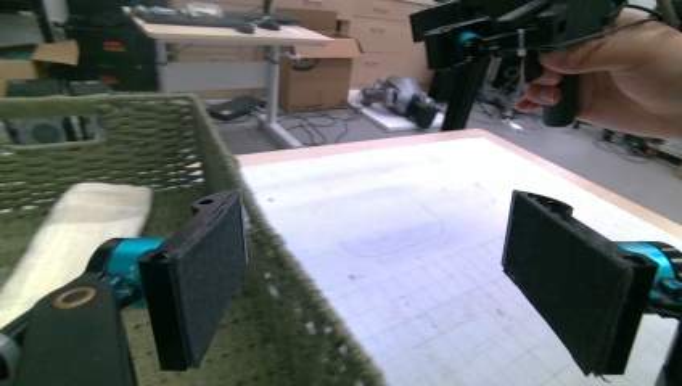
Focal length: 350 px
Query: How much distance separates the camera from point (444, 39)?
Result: 21.4 cm.
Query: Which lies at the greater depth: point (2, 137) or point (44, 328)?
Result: Point (2, 137).
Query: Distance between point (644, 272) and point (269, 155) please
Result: 53.3 cm.
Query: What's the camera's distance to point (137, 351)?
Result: 25.1 cm.
